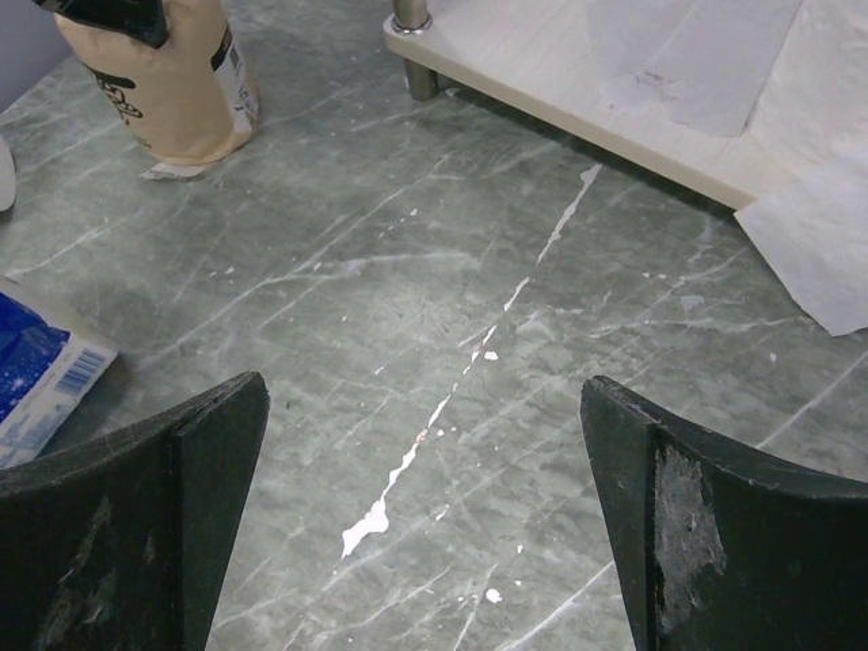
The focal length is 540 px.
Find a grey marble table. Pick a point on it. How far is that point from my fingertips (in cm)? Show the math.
Where the fingertips would meet: pixel (433, 382), depth ~ 14.9 cm
Grey marble table: pixel (271, 271), depth ~ 39.3 cm
Forward = object depth - fingertip depth = 39.3 - 14.9 = 24.4 cm
Right of the fingertips ~ -12.4 cm
Down from the fingertips ~ -5.3 cm
Total distance = sqrt(forward**2 + right**2 + down**2) = sqrt(24.4**2 + (-12.4)**2 + (-5.3)**2) = 27.9 cm
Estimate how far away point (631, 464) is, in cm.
11.3
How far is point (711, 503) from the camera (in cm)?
8.2
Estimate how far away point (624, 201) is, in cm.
39.0
